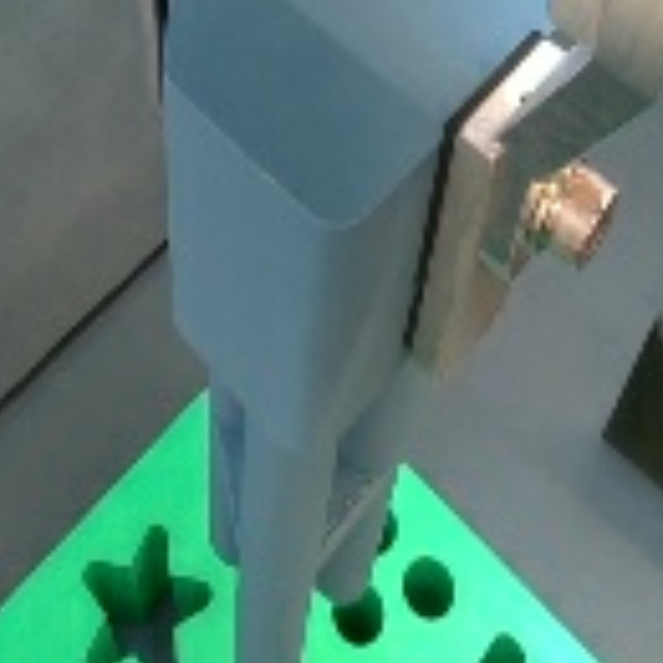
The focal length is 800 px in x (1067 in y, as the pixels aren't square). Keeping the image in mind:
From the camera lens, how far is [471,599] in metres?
0.347

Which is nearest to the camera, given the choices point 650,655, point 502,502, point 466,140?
point 466,140

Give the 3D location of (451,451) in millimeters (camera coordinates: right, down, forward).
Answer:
(64, 49, 440)

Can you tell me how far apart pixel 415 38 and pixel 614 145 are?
466 millimetres

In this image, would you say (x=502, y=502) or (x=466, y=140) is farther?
(x=502, y=502)

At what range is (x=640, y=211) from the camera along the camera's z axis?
53.3 centimetres

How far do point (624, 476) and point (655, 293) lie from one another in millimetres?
105

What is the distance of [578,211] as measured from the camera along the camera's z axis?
0.438 ft

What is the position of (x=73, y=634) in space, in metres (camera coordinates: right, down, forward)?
(-0.109, 0.097, 0.328)

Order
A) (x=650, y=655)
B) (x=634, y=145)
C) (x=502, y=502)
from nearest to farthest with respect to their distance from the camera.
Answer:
(x=650, y=655) → (x=502, y=502) → (x=634, y=145)

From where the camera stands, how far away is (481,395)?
18.03 inches

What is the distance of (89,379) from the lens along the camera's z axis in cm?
45.0

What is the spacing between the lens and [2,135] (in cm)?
38.1

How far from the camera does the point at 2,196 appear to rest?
0.393 meters

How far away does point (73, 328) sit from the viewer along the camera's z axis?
0.466 m

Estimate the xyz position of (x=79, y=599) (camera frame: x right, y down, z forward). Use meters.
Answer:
(-0.109, 0.087, 0.335)

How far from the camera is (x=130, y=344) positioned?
46.3 centimetres

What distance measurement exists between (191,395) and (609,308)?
25.1 cm

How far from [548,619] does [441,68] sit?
0.259 meters

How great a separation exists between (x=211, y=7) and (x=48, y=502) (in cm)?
32.4

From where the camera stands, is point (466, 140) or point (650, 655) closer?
point (466, 140)

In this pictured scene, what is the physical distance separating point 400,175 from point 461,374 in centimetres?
35.1

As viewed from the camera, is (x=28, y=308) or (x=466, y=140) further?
(x=28, y=308)
